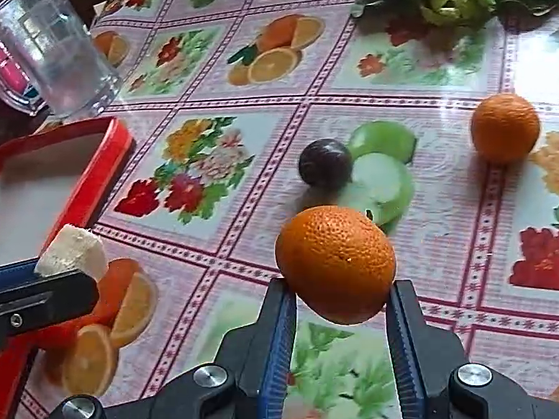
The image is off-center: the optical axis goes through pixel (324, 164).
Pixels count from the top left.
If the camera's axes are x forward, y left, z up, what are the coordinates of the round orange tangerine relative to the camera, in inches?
(4.5, 0.0, -0.9)

